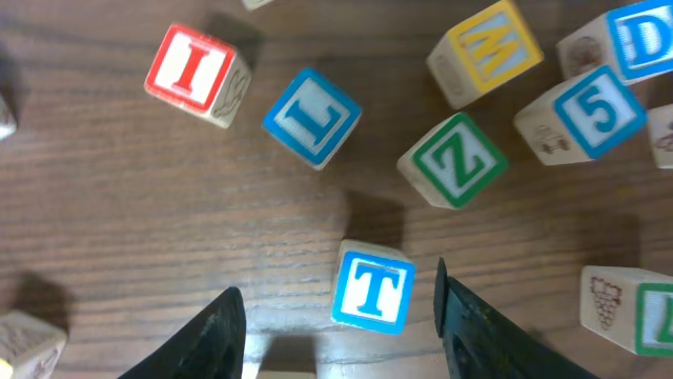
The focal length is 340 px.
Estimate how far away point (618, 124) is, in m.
0.139
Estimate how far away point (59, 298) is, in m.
0.166
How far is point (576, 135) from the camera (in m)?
0.139
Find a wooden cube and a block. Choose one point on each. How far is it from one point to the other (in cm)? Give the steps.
Wooden cube: at (627, 294), depth: about 14.2 cm
Block: at (200, 75), depth: about 13.8 cm
Difference across the image: about 19.9 cm
Depth difference = 14.2 - 13.8 = 0.4 cm
Total distance = sqrt(difference across the image^2 + depth difference^2) = sqrt(19.9^2 + 0.4^2) = 19.9 cm
